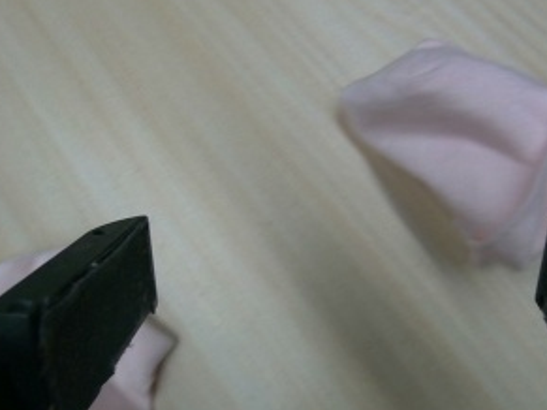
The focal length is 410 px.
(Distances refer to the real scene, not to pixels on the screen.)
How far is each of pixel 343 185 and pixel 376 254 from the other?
0.03 m

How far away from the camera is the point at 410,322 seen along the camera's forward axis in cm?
15.8

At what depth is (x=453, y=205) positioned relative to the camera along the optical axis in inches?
6.37

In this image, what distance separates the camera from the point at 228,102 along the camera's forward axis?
7.39 inches

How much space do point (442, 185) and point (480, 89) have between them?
45mm

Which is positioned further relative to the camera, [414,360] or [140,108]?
[140,108]

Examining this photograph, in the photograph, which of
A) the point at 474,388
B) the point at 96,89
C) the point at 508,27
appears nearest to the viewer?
the point at 474,388

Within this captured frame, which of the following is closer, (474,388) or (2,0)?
(474,388)

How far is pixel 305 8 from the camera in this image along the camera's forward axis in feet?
0.62

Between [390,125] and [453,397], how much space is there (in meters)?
0.11

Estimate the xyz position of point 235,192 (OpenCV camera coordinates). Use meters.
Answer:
(-0.016, -0.005, 0.180)

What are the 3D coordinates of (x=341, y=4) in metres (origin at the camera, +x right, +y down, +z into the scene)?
(0.031, -0.092, 0.185)

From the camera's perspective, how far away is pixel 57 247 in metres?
0.19

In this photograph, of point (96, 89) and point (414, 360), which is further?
point (96, 89)

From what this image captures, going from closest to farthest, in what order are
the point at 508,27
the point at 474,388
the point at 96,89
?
the point at 474,388 < the point at 508,27 < the point at 96,89

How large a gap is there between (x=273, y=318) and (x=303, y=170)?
63mm

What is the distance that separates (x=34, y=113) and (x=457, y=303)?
0.688 feet

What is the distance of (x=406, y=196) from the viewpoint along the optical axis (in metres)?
0.17

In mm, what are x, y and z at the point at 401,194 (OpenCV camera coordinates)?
(53, -4, 166)

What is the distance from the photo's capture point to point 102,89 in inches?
7.89

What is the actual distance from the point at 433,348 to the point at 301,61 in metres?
0.14

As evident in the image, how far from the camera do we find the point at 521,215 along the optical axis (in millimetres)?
156

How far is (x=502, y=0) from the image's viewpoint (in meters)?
0.17
